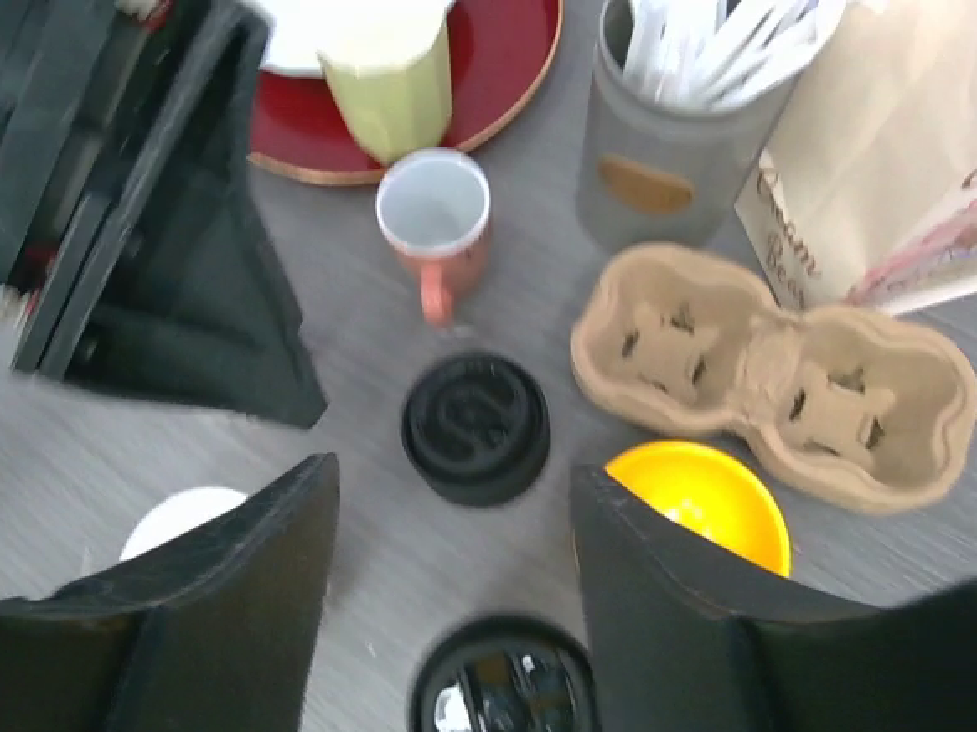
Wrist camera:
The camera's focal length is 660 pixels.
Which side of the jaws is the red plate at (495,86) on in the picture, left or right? right
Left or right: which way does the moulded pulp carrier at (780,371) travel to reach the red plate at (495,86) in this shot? left
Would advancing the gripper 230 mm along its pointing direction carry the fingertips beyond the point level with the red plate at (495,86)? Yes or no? no
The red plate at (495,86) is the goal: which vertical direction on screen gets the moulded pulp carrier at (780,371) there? up
